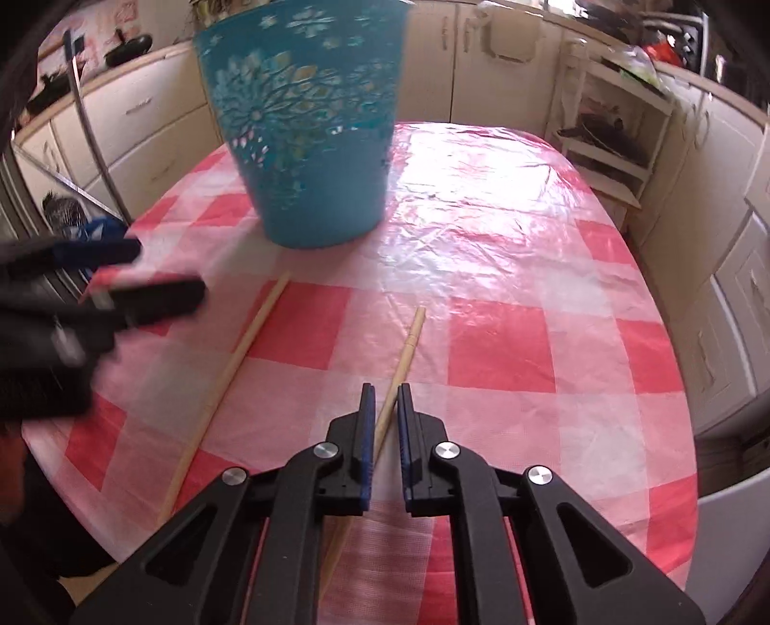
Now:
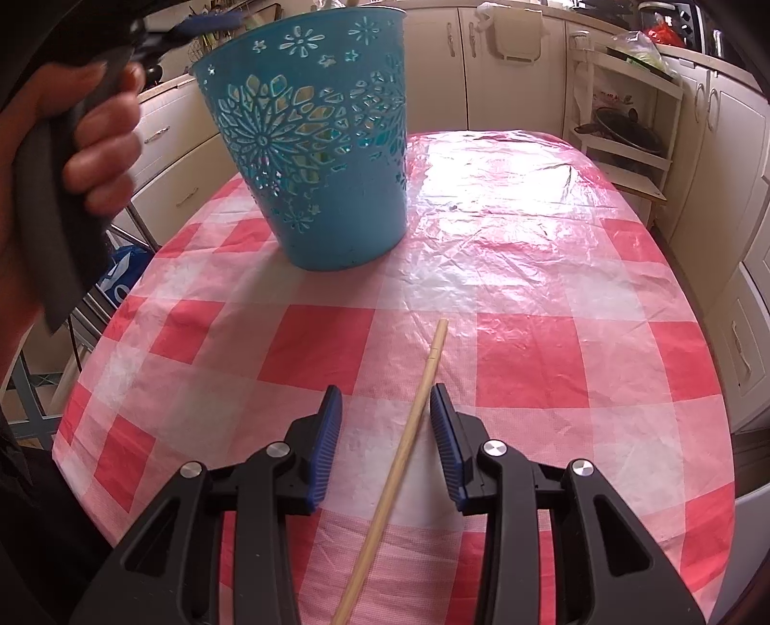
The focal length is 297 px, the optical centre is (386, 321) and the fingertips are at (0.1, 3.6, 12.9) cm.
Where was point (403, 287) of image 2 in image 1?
[379, 268]
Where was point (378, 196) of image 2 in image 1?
[362, 179]
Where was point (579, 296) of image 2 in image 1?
[549, 289]
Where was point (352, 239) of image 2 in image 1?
[332, 219]
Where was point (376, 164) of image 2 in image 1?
[365, 147]
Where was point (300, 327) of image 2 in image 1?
[276, 303]
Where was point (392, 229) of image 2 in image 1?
[372, 212]
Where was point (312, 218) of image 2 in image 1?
[296, 195]
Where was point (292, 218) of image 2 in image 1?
[276, 194]
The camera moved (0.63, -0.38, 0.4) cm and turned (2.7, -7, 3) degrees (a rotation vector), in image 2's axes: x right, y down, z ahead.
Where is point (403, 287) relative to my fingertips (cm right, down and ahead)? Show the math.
Same point in image 1: (379, 268)
Lens distortion: small
Corrected for the turn = (379, 268) rotated by (-2.7, 7, -3) degrees = (413, 282)
Shift in x = 413 - 403 = 10 px
Pixels from centre = 413 - 386 = 27 px
Depth = (focal length * move right - pixels from centre * move ahead) / shift = (297 * 0.63 - 27 * 0.4) / 10 = (187.11 - 10.8) / 10 = 176.31 / 10 = 17.6 cm
Right of the camera = (x - centre x) * depth / focal length = (403 - 386) * 17.6 / 297 = 1.0 cm
Down from the camera = (y - centre y) * depth / focal length = (287 - 321) * 17.6 / 297 = -2.0 cm
From the fingertips = (right, down, depth) - fingertips = (1.0, -2.0, 17.6) - (0.1, 3.6, 12.9) = (0.9, -5.6, 4.7) cm
Between the fingers? no
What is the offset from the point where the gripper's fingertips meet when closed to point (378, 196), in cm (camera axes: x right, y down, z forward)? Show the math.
Same point in image 1: (362, 179)
Lens distortion: too large to triangulate
Depth ≈ 16.6 cm
Right of the camera ≈ -0.5 cm
Down from the camera ≈ -7.4 cm
From the fingertips = (right, down, depth) - fingertips = (-0.5, -7.4, 16.6) - (0.1, 3.6, 12.9) = (-0.6, -11.0, 3.7) cm
Between the fingers? no
